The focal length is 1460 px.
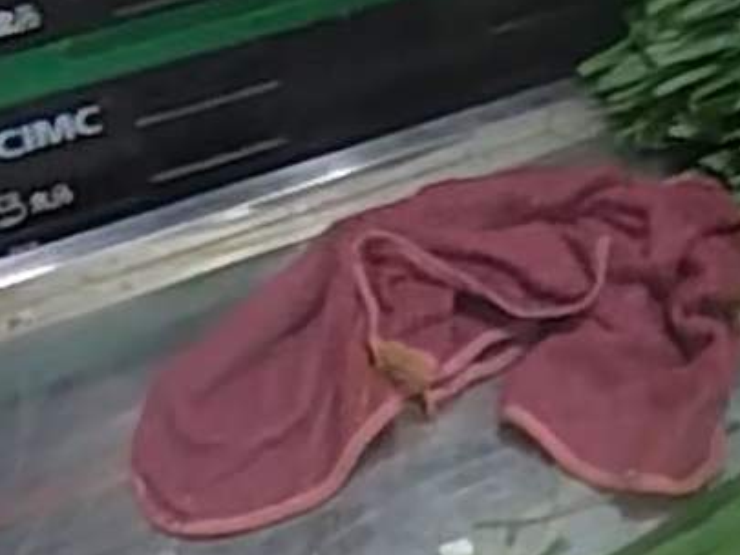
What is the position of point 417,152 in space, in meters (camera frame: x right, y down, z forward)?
(0.027, -0.071, 0.835)

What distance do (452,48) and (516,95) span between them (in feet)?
0.171

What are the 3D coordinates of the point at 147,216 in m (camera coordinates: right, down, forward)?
(-0.119, -0.032, 0.795)

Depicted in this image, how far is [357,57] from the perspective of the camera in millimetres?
810

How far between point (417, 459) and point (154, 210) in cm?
20.7

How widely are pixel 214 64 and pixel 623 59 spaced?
0.804 ft

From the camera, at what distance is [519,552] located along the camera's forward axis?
2.153ft

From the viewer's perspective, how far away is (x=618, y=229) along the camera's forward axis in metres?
0.747

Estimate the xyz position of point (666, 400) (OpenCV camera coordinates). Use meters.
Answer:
(0.145, 0.060, 0.708)

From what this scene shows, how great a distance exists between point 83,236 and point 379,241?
0.164 m

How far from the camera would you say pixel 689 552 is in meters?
0.655

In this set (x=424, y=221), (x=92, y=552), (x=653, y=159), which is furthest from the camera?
(x=653, y=159)

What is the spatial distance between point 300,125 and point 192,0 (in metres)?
0.107

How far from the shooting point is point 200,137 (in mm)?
812

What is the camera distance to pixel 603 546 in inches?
25.93

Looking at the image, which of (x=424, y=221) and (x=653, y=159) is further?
(x=653, y=159)

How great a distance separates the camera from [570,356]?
0.721 metres

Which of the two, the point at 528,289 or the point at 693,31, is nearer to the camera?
the point at 528,289

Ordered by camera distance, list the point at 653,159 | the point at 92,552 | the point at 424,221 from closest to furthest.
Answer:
1. the point at 92,552
2. the point at 424,221
3. the point at 653,159

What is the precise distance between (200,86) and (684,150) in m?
0.269

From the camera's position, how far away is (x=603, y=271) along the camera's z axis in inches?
28.69

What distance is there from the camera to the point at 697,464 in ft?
2.213
